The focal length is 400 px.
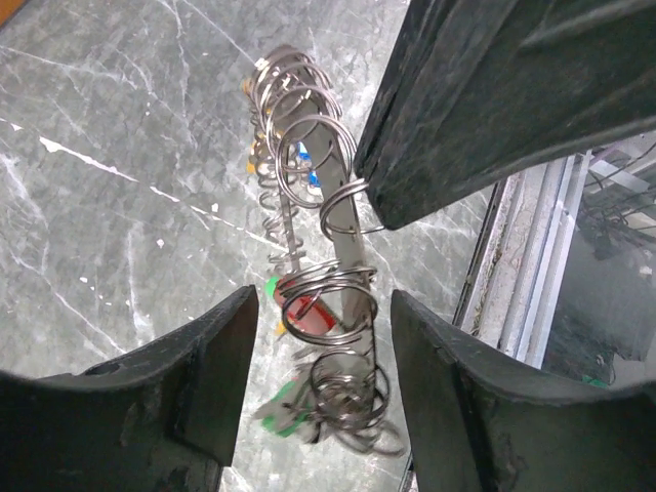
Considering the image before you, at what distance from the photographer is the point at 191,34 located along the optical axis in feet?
1.43

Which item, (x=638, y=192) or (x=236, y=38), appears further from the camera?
(x=638, y=192)

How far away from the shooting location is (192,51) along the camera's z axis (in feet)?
1.41

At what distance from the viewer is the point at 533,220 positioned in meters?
0.44

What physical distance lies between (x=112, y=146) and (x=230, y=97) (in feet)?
0.41

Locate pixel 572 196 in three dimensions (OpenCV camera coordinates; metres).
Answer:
(0.281, -0.060, 0.455)

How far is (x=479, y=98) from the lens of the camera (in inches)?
2.40

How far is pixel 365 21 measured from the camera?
47.9 cm

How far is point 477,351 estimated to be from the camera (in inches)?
3.61

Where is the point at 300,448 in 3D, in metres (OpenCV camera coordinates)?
(-0.022, 0.169, 0.338)

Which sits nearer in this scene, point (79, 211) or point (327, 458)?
point (327, 458)

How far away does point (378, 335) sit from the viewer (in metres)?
0.38

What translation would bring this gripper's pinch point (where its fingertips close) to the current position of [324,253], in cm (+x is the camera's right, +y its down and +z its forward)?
(-0.4, -1.4, 23.9)

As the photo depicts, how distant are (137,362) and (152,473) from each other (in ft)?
0.07

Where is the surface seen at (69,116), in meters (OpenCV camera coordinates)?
(-0.250, -0.129, 0.386)

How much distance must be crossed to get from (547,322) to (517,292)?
0.04 meters

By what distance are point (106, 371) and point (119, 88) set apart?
412mm

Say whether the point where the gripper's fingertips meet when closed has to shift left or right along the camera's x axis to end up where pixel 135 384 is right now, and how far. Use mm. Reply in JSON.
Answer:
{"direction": "left", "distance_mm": 32}

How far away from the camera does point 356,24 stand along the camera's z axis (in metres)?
0.47

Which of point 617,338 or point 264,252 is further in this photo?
point 617,338

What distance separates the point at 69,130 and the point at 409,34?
0.42m

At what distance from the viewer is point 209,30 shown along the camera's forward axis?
0.44m

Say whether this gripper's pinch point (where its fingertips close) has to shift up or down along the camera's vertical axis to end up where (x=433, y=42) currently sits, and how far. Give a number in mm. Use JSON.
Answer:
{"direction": "up", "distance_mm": 50}

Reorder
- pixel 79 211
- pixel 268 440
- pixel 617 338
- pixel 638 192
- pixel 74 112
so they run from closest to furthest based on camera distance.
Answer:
pixel 268 440, pixel 79 211, pixel 74 112, pixel 617 338, pixel 638 192

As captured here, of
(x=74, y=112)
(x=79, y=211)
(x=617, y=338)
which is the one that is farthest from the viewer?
(x=617, y=338)

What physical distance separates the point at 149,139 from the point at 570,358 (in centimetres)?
47.4

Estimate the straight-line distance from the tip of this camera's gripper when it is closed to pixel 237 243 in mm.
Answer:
245
